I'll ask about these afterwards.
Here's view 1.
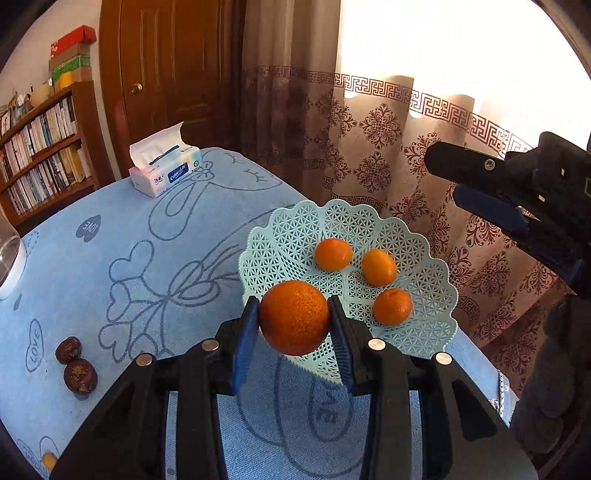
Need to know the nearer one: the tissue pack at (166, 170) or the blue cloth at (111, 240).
blue cloth
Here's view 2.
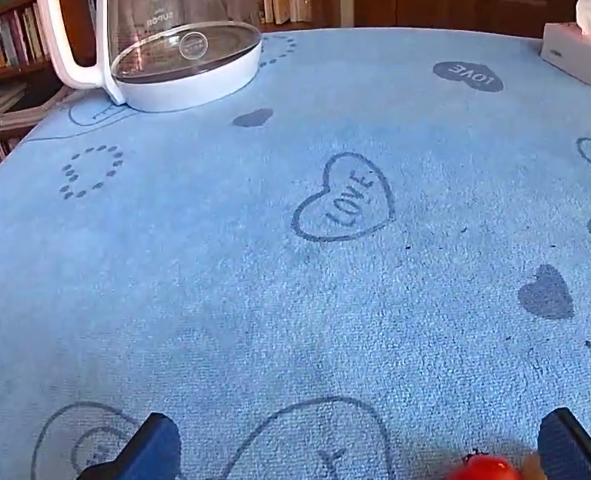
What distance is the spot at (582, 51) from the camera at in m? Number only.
0.394
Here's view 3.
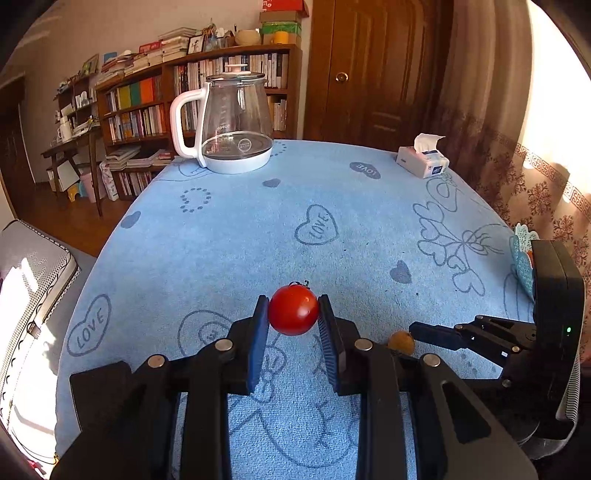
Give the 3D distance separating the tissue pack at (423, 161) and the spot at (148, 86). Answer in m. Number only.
1.737
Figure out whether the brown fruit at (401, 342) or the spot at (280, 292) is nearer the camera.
spot at (280, 292)
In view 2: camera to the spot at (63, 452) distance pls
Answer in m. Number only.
0.164
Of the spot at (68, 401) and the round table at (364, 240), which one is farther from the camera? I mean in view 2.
round table at (364, 240)
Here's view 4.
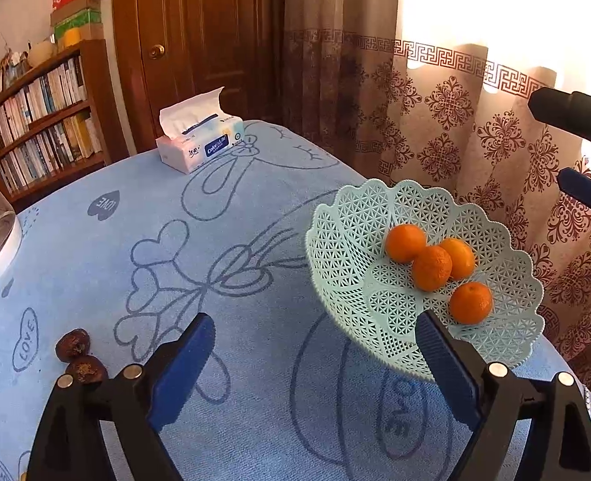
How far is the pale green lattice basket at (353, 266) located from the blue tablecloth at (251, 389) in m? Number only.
0.139
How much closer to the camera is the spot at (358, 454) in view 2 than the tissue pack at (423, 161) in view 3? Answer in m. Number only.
0.282
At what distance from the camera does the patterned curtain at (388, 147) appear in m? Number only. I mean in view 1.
0.620
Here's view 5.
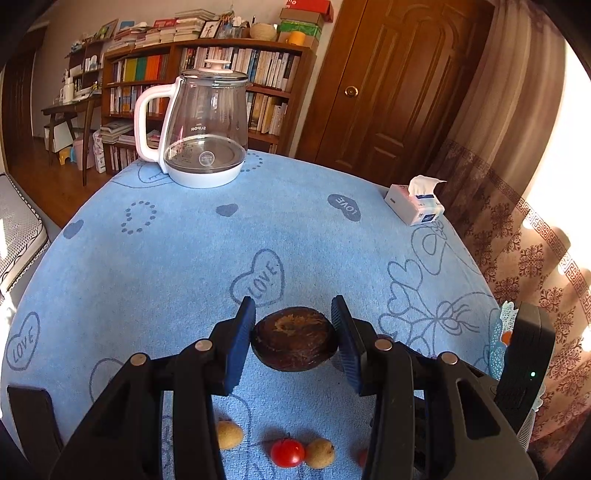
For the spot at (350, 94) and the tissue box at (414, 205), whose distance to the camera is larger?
spot at (350, 94)
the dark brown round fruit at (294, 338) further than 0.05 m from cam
Yes.
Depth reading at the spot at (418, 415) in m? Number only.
0.097
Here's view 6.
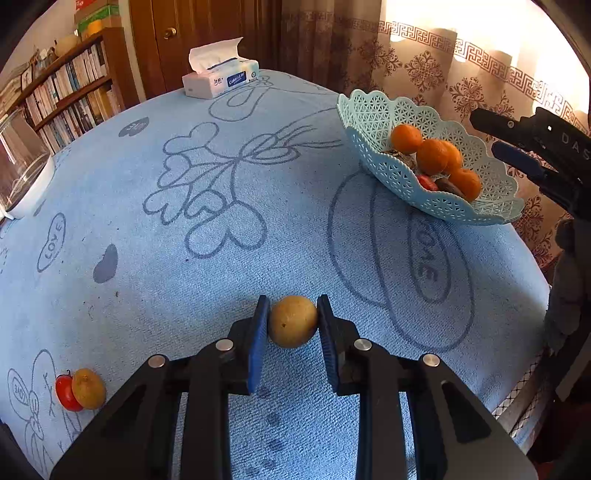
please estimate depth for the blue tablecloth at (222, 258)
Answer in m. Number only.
0.152
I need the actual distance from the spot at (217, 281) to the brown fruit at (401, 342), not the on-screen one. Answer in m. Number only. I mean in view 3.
0.191
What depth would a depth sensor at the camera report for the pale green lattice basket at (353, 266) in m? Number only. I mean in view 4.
0.244
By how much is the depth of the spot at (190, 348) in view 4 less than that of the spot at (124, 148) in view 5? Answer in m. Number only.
1.231
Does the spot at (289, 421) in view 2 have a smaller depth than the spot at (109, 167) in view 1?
Yes.
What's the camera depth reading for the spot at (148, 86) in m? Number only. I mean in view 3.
1.071
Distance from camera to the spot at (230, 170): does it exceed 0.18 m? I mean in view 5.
Yes.
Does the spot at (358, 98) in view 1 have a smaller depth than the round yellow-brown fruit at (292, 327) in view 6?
No.
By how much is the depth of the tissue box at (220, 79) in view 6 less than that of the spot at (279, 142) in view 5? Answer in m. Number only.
0.835
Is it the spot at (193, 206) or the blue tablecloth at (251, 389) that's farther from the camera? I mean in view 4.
spot at (193, 206)
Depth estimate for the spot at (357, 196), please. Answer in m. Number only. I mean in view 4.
0.260
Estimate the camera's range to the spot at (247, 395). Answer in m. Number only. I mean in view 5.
0.160
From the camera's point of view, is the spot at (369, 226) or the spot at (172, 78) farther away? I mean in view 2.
spot at (172, 78)
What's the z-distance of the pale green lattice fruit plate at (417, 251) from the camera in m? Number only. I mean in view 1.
0.245
